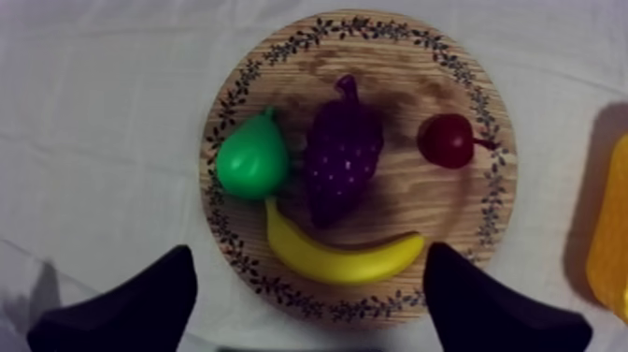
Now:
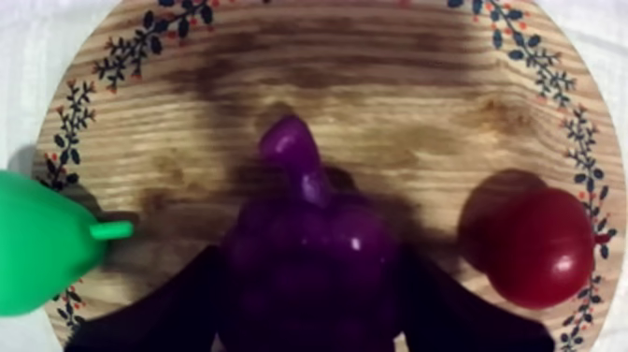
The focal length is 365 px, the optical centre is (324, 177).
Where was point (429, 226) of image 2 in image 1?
[403, 135]
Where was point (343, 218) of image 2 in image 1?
[363, 106]
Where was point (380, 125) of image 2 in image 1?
[383, 91]
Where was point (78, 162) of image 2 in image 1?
[246, 94]
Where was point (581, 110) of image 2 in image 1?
[479, 88]
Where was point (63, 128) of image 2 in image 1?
[241, 78]
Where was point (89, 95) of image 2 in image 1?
[259, 65]
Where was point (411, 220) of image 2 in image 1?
[395, 131]
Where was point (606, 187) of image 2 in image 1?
[497, 126]
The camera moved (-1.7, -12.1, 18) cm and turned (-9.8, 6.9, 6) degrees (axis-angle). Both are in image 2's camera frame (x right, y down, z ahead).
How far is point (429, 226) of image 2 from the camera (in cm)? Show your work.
Match in image 1: (403, 135)
Lens distortion: small
With the camera's turn undone = (403, 135) rotated by (9.8, -6.9, -6) degrees = (352, 65)
Disparity in y = 65 - 226 = -161 px
Pixels from centre = 65 - 177 = -112 px
Depth = (focal length · move down - pixels from centre · move ahead) / disparity = (365 · (-12.1) - (-112) · 18) / (-161) = (-4416.5 - (-2016)) / (-161) = -2400.5 / (-161) = 14.9 cm
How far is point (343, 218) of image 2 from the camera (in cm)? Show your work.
Match in image 1: (363, 106)
Lens distortion: small
With the camera's turn undone = (363, 106) rotated by (9.8, -6.9, -6) degrees = (308, 37)
Disparity in y = 37 - 218 = -181 px
Pixels from centre = 37 - 177 = -140 px
Depth = (focal length · move down - pixels from centre · move ahead) / disparity = (365 · (-12.1) - (-140) · 18) / (-181) = (-4416.5 - (-2520)) / (-181) = -1896.5 / (-181) = 10.5 cm
